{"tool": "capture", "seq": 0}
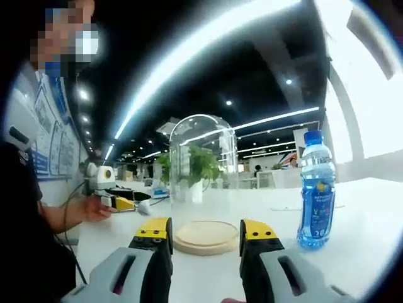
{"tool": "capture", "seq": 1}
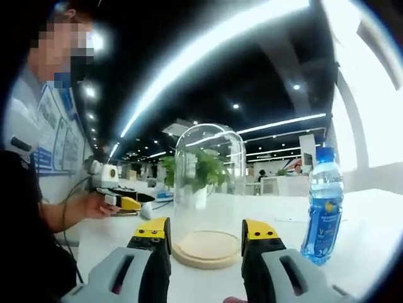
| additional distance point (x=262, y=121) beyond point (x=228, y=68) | 1.64 m. |
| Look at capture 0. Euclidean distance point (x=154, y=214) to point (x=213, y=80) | 2.82 m. |
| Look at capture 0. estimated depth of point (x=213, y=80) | 2.55 m. |
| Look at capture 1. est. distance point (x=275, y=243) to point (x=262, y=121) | 4.24 m. |
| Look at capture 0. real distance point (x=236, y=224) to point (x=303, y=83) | 3.60 m. |
